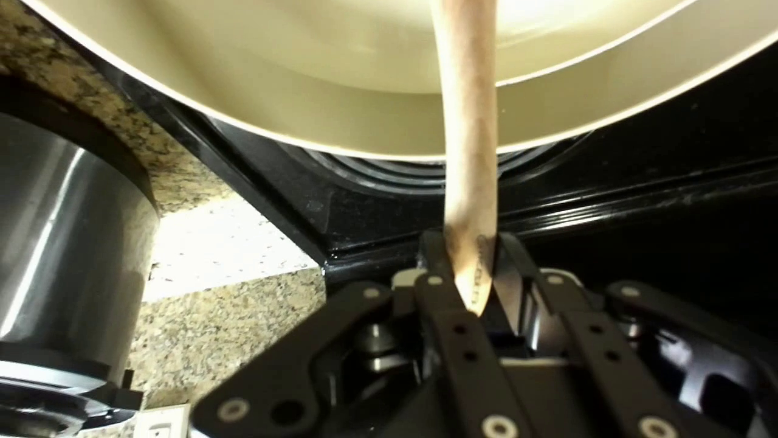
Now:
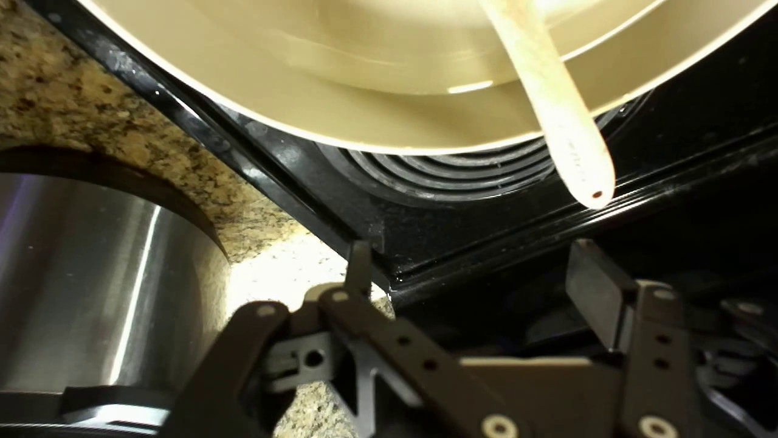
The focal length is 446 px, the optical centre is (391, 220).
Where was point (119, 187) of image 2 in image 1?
[37, 122]
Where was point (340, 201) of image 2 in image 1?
[279, 174]
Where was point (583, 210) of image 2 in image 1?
[517, 221]
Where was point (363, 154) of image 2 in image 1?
hidden
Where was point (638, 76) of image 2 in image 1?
[580, 116]
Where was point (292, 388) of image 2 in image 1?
on the gripper
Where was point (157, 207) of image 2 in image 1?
[79, 149]
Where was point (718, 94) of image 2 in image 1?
[666, 133]
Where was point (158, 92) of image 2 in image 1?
hidden
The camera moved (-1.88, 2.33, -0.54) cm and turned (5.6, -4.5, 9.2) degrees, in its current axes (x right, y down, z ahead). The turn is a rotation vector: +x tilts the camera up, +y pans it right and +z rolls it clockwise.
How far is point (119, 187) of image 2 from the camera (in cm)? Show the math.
Same point in image 1: (37, 122)
Lens distortion: small
Corrected for the turn = (37, 122) rotated by (-5.6, 4.5, -9.2) degrees = (87, 222)
Parallax in y = 222 − 187 = 35 px
Pixels from centre = 222 − 220 = 2 px
Depth = (focal length × move down − pixels from centre × move ahead) ÷ parallax = (446 × 2.33 − 2 × (-0.54)) ÷ 35 = (1039.18 − (-1.08)) ÷ 35 = 1040.26 ÷ 35 = 29.7 cm
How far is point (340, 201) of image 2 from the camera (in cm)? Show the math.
Same point in image 1: (279, 174)
Lens distortion: small
Corrected for the turn = (279, 174) rotated by (-5.6, 4.5, -9.2) degrees = (313, 233)
Parallax in y = 233 − 201 = 32 px
Pixels from centre = 233 − 220 = 13 px
Depth = (focal length × move down − pixels from centre × move ahead) ÷ parallax = (446 × 2.33 − 13 × (-0.54)) ÷ 32 = (1039.18 − (-7.02)) ÷ 32 = 1046.2 ÷ 32 = 32.7 cm
